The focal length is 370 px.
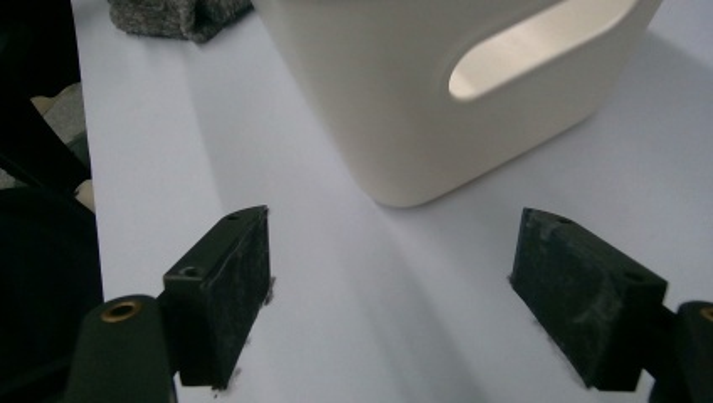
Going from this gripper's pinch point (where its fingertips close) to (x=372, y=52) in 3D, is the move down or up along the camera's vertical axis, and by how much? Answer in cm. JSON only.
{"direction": "up", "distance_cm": 5.8}

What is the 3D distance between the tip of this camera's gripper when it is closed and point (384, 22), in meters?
0.064

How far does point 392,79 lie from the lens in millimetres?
137

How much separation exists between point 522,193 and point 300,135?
160 mm

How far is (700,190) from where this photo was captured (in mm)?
196

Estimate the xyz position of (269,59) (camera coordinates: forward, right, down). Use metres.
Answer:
(0.330, -0.078, -0.128)

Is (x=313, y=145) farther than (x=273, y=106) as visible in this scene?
No

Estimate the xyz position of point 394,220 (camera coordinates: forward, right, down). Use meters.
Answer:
(0.226, 0.024, 0.012)

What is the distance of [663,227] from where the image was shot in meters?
0.190

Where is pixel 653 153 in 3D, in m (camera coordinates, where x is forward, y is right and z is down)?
(0.211, 0.173, -0.028)

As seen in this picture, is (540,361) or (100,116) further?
(100,116)

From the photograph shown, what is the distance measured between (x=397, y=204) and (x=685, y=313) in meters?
0.159

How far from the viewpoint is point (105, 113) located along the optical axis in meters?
0.343

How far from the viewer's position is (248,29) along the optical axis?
1.182ft

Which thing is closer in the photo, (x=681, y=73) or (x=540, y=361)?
(x=540, y=361)

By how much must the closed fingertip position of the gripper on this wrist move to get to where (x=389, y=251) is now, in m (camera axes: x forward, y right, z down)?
(0.104, 0.011, 0.023)

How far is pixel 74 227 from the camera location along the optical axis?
0.375 meters

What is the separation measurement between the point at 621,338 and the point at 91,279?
413 mm

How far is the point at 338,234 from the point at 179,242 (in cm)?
11.4

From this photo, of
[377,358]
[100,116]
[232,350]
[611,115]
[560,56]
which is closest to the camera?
[232,350]

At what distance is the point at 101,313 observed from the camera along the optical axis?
0.210 feet

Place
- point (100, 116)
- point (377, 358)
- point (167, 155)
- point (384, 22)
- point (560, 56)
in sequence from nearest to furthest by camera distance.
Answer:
point (384, 22) < point (560, 56) < point (377, 358) < point (167, 155) < point (100, 116)

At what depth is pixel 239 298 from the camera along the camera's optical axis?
0.269ft

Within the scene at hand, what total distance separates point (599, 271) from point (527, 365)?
0.124 m

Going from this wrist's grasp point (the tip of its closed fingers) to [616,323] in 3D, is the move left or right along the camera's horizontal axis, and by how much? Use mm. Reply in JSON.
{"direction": "right", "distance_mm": 40}

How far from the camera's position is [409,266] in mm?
210
